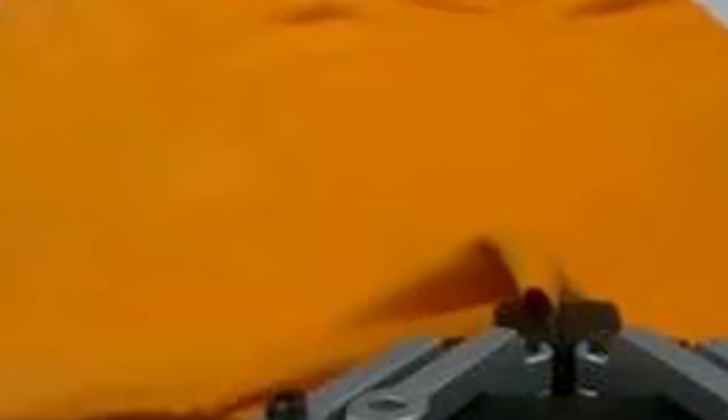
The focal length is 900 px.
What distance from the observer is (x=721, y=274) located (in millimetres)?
352

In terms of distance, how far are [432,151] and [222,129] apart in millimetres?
113

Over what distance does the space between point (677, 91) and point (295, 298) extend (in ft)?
0.792

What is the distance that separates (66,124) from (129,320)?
0.174 meters

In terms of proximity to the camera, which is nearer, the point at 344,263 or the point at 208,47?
the point at 344,263

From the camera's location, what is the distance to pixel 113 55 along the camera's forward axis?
56.4cm

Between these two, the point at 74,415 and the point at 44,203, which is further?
the point at 44,203

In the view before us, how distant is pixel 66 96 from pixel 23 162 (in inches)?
2.58

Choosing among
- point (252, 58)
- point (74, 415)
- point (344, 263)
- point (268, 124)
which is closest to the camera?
point (74, 415)

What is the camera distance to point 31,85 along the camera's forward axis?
1.776ft

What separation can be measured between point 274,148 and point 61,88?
151 millimetres

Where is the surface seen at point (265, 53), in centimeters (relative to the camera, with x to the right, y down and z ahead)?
(-5.8, -9.6, 55.0)

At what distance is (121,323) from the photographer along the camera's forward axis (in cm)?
36.9

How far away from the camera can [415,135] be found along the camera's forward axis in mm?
460

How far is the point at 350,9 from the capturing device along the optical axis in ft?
1.917

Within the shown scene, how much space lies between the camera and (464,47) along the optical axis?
1.755 ft

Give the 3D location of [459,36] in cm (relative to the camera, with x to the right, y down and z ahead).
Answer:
(5.9, -10.7, 54.6)

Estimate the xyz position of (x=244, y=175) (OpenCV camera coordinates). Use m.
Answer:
(-0.056, -0.018, 0.444)

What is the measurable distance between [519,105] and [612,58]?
0.074 metres

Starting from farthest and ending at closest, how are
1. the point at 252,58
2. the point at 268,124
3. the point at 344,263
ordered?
the point at 252,58 → the point at 268,124 → the point at 344,263

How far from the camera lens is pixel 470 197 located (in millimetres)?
411

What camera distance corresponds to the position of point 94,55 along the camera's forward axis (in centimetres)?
56.5

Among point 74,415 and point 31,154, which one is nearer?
point 74,415
